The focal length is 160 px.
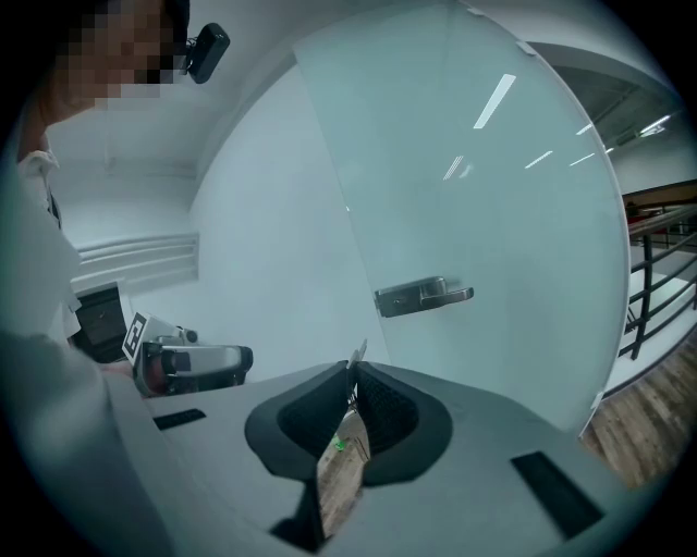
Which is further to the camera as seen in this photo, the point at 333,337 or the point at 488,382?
the point at 333,337

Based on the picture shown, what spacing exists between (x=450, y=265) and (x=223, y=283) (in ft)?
4.463

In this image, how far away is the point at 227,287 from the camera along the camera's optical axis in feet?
3.331

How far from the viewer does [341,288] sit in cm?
51.5

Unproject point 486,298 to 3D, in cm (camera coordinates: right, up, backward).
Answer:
(32.6, -4.9, -32.6)

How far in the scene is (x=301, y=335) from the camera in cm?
66.3

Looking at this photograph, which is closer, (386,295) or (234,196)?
(386,295)

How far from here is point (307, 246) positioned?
1.913 feet

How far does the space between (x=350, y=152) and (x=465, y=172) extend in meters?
0.307

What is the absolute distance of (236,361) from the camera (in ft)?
0.455

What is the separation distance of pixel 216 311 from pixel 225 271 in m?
0.559

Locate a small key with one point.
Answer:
(357, 353)

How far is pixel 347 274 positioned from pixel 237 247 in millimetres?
791

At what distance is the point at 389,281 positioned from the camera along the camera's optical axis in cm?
40.5

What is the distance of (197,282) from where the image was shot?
151.4 centimetres

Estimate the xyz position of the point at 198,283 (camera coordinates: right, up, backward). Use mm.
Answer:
(-1739, -62, -1495)

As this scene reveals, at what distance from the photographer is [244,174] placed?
0.784m

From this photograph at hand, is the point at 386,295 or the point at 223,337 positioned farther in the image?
the point at 223,337
